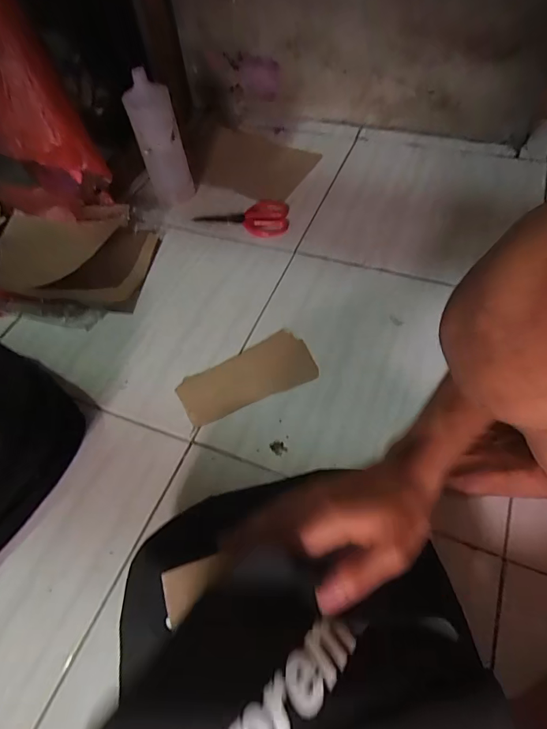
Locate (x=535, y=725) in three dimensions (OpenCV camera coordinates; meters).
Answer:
(0.225, 0.311, 0.373)

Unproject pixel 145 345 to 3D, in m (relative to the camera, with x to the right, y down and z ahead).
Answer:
(-0.208, -0.031, 0.705)

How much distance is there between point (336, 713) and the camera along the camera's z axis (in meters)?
0.315

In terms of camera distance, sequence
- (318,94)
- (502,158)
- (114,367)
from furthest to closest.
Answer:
1. (318,94)
2. (502,158)
3. (114,367)

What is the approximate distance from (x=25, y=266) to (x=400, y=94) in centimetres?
86.4

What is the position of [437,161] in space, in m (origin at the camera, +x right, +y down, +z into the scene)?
(0.344, -0.425, 0.908)

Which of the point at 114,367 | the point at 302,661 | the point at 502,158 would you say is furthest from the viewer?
the point at 502,158

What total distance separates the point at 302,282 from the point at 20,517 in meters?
0.515

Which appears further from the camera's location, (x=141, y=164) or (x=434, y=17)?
(x=141, y=164)

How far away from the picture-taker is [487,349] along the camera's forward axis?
172mm

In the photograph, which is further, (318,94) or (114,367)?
(318,94)

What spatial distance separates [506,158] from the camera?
0.882m

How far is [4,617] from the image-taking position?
0.481 m

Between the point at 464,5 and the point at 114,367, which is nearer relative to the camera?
the point at 114,367

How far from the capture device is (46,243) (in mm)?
883

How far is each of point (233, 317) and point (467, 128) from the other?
0.747 meters

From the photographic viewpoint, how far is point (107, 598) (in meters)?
0.483

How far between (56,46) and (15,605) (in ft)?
4.199

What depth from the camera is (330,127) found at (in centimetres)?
104.5

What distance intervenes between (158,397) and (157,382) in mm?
28

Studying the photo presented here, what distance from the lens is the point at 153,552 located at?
0.442 m

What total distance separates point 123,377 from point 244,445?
0.755 ft

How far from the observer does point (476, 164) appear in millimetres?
876
